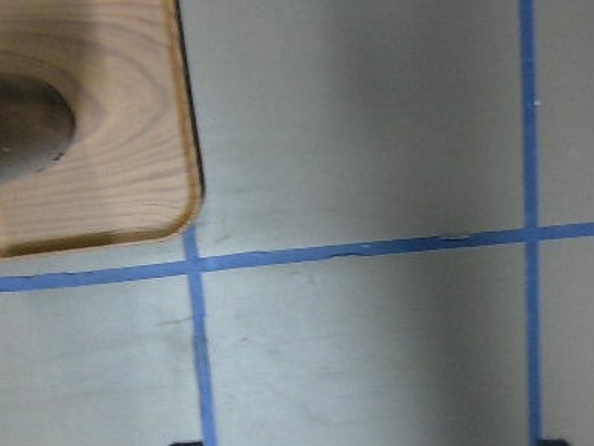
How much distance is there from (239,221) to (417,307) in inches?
5.59

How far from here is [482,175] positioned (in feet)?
1.632

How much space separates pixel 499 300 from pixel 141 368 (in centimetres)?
26.3

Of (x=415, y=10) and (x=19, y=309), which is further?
(x=19, y=309)

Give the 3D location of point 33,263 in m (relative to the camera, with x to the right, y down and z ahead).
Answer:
(-0.185, 0.028, 0.505)

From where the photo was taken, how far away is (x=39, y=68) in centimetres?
48.0

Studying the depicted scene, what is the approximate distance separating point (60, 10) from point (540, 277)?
37.9 centimetres

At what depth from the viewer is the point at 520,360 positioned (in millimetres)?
523

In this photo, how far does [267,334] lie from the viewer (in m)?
0.517

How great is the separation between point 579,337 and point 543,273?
56mm

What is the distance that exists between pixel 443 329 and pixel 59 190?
0.289 meters

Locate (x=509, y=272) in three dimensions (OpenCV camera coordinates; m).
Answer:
(0.153, 0.035, 0.510)

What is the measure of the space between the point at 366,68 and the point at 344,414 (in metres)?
0.251

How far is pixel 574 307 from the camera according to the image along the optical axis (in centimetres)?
51.6

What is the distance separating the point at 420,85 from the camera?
486 millimetres

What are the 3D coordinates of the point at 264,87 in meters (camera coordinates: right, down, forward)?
(-0.022, -0.093, 0.485)

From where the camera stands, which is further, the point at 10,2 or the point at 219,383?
the point at 219,383

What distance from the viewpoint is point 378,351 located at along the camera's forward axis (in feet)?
1.706

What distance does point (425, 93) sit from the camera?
19.17 inches

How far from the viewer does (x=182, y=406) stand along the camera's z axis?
20.70 inches
